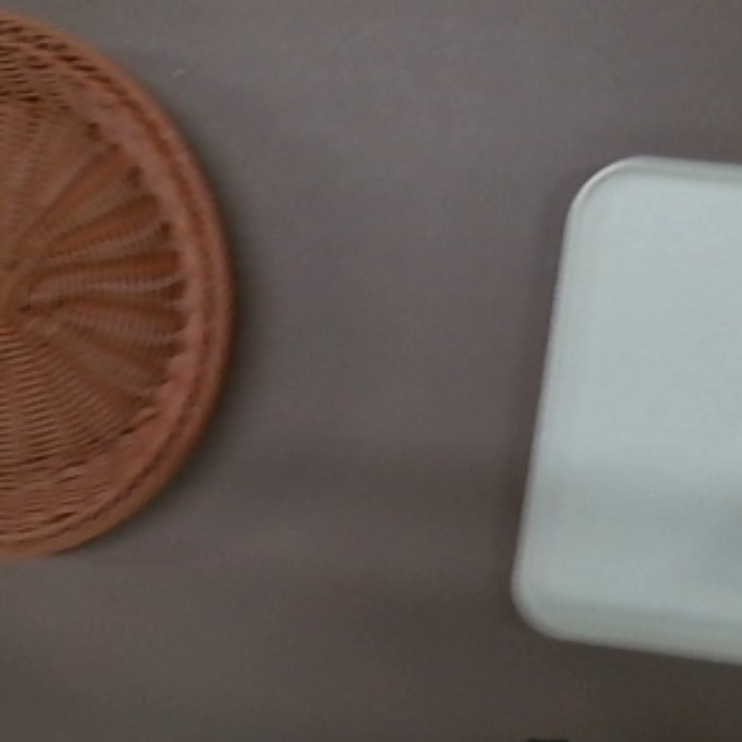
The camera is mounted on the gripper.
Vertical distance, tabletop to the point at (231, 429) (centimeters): 0.0
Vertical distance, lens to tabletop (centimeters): 55.1
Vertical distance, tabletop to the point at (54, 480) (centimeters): 2.1
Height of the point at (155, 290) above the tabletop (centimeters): 1.6
